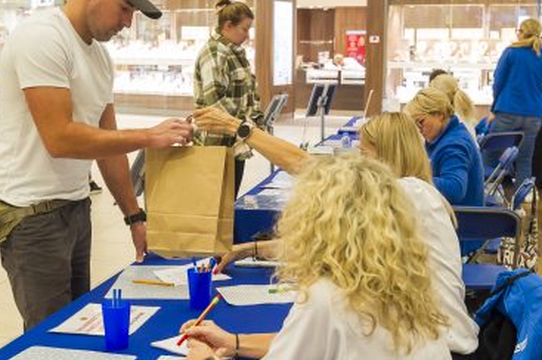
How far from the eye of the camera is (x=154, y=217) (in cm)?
268

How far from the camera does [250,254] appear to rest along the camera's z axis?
2915mm

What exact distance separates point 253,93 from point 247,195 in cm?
245

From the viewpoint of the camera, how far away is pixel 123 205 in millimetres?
3073

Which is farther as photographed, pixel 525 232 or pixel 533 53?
pixel 533 53

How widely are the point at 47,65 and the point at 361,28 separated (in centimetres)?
1617

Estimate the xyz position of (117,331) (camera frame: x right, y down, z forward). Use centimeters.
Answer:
(-35, 34, 210)

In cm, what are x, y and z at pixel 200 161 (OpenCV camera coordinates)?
(-20, -5, 265)

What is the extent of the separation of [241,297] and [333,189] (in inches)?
34.8

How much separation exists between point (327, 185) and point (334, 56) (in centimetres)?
1686

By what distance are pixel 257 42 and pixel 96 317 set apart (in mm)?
14030

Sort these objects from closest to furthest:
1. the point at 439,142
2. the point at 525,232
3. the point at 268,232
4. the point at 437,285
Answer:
the point at 437,285
the point at 268,232
the point at 439,142
the point at 525,232

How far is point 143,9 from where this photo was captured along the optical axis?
273cm

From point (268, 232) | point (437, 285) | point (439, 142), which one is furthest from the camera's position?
point (439, 142)

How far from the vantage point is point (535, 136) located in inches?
318

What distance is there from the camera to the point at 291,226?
178cm

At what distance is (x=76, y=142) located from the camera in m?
2.55

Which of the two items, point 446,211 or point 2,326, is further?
point 2,326

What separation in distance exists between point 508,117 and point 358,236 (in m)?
6.48

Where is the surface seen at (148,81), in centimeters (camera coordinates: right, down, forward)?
(-257, -205, 1977)

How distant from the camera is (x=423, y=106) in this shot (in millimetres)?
4212

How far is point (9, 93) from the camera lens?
261 centimetres

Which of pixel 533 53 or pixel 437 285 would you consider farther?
pixel 533 53
